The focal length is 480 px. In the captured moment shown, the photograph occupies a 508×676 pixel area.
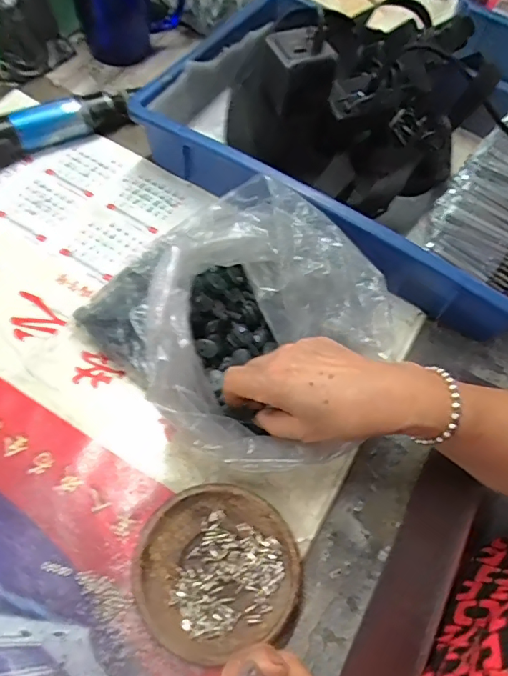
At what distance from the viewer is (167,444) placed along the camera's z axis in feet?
1.29

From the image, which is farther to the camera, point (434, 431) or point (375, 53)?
point (375, 53)

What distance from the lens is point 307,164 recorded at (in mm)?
480

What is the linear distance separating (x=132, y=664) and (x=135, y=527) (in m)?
0.09

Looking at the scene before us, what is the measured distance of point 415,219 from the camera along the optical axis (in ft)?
1.69

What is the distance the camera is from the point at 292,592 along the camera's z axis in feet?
1.11

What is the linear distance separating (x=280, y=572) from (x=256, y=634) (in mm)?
42

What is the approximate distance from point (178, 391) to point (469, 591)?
27.7 centimetres

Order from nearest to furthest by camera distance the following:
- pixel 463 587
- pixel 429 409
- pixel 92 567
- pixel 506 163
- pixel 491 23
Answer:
pixel 429 409, pixel 92 567, pixel 463 587, pixel 506 163, pixel 491 23

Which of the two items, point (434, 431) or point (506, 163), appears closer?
point (434, 431)

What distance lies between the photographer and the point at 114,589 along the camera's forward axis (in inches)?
13.59

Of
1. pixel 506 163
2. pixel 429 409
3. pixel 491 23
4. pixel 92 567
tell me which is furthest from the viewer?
pixel 491 23

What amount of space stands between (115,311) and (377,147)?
31.4 centimetres

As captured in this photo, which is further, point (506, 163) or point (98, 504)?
point (506, 163)

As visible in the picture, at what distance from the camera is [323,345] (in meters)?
0.35

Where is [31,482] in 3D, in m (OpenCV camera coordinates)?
(-0.172, 0.112, 0.375)

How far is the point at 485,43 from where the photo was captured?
2.046ft

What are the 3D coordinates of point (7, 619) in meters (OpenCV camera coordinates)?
(-0.169, 0.193, 0.332)

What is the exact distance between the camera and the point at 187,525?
14.24 inches

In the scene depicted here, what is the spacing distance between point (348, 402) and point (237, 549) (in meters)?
0.14

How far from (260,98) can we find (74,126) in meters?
0.20

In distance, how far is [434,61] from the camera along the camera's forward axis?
0.47m

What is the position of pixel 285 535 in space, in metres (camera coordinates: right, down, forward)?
(0.023, 0.145, 0.357)
